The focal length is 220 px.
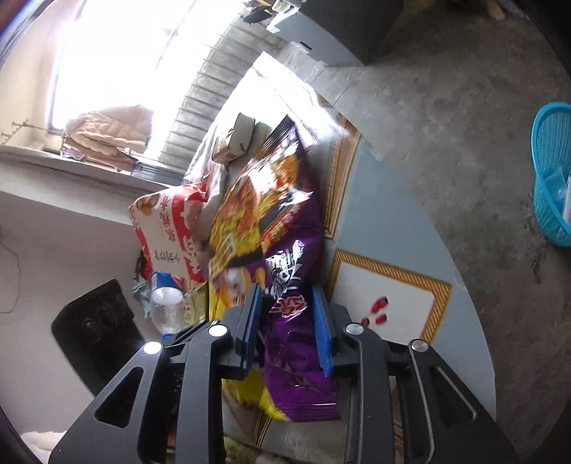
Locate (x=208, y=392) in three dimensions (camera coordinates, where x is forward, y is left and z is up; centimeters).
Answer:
(4.9, 2.2, -4.5)

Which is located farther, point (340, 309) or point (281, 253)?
point (281, 253)

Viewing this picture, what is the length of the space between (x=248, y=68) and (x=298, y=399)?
2421 millimetres

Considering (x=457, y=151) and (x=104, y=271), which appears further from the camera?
(x=104, y=271)

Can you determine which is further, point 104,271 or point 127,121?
point 127,121

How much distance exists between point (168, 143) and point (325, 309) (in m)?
2.657

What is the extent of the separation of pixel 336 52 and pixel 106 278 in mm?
2048

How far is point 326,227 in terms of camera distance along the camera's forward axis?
13.1 cm

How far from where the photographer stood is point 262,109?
0.253 meters

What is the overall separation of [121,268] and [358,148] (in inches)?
68.60

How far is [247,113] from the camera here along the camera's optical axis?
0.292 metres

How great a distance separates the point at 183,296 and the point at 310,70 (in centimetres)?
137.6

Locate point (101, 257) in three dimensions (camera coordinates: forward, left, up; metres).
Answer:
(1.172, 1.310, -0.159)

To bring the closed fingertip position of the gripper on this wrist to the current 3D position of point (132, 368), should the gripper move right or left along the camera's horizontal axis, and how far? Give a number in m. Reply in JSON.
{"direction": "left", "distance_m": 0.054}

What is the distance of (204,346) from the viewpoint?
68mm

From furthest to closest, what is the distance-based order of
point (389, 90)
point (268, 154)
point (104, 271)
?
point (104, 271)
point (389, 90)
point (268, 154)

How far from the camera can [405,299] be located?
3.30 inches

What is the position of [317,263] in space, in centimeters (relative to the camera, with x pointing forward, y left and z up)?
(12.9, -2.0, -1.6)

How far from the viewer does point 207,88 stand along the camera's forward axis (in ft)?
5.824

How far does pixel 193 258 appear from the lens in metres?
0.282

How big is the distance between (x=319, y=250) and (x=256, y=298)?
45 millimetres

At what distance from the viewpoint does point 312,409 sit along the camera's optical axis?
83 mm

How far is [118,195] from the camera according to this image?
46.75 inches

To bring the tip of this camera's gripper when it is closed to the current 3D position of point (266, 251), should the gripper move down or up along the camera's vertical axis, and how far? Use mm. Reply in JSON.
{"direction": "up", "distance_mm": 26}

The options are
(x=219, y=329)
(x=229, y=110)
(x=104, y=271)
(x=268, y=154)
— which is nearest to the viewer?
(x=219, y=329)

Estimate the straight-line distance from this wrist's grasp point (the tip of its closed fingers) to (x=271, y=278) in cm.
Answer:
1.6

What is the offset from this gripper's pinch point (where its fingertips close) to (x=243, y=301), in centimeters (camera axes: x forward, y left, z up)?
(4.2, 3.3, -1.6)
